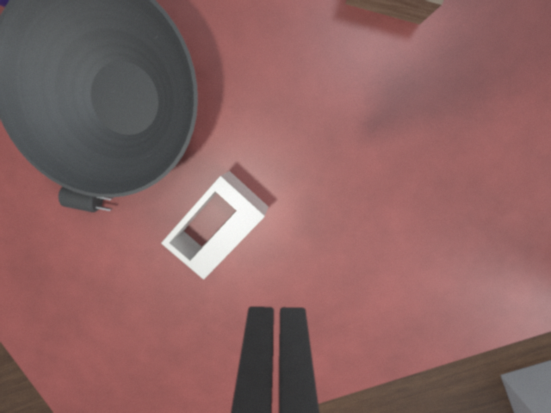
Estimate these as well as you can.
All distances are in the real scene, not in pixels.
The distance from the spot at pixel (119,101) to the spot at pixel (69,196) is 12 centimetres.
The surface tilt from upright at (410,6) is 0 degrees.
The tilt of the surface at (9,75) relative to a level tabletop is 48 degrees.
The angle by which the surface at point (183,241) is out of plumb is 0 degrees.
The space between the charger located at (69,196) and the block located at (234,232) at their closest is 7 centimetres.
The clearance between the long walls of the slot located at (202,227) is 3 centimetres.
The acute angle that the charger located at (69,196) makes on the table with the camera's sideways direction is 11 degrees.
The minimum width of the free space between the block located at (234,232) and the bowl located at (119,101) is 4 centimetres.
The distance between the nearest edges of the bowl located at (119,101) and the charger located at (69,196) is 3 centimetres.
